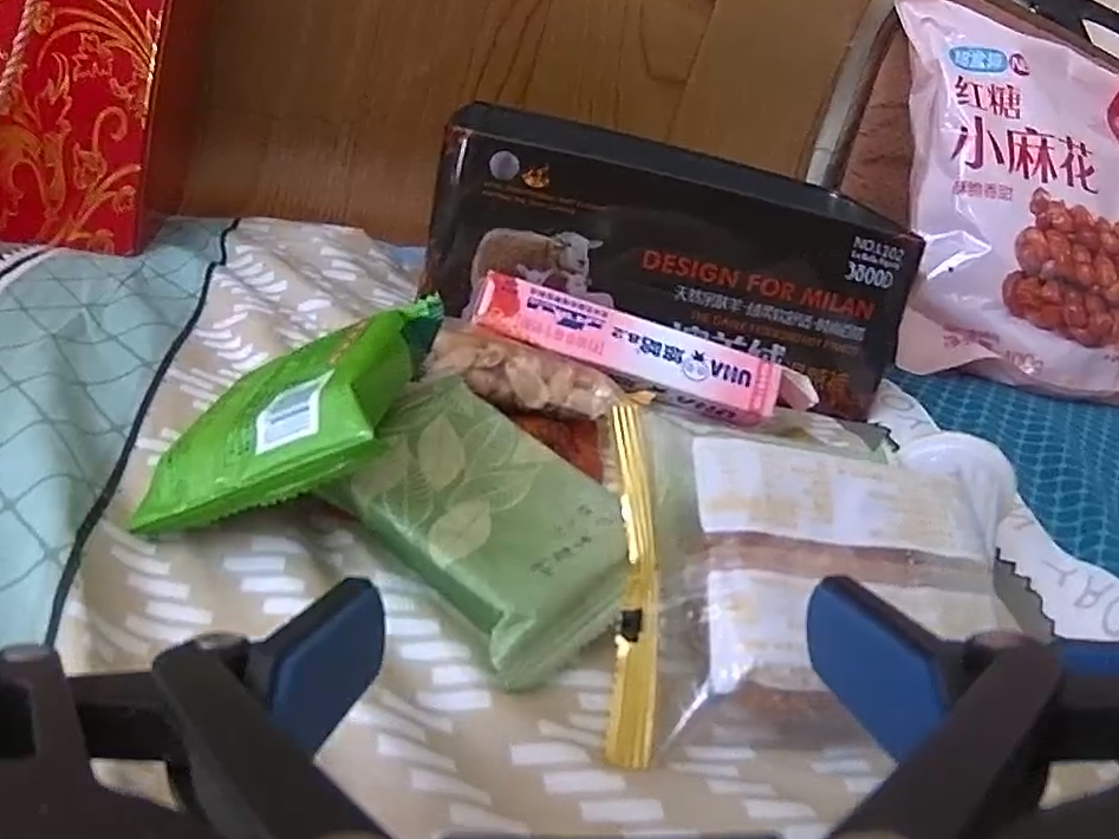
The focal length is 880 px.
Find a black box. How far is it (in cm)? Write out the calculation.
Location: (741, 255)
Opposite edges: (435, 197), (900, 318)
Span in pixels = √((900 - 435)² + (318 - 197)²) = 480 px
Real span ≈ 19.3 cm
Depth = focal length · real span / span in pixels = 880 · 19.3 / 480 = 35.4 cm
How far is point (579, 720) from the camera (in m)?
0.177
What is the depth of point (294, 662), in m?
0.100
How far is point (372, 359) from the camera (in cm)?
20.1
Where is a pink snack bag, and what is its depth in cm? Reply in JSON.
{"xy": [1036, 143], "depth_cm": 44.0}
